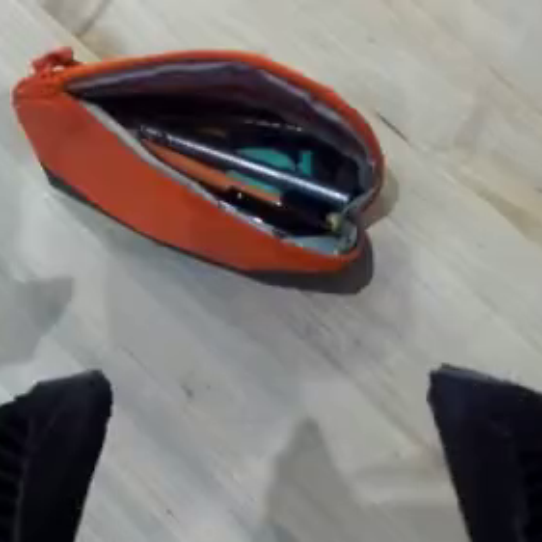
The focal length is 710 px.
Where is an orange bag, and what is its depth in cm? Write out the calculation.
Position in the image: (126, 174)
Edges: (20, 83), (368, 205)
Size in pixels = sqrt((368 - 20)**2 + (205 - 83)**2) = 369 px
Real size ~ 21.2 cm
Distance from the camera = focal length * real size / size in pixels = 710 * 21.2 / 369 = 40.8 cm
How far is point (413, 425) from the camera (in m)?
0.42
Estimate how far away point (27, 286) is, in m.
0.48
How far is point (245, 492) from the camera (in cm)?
43.8
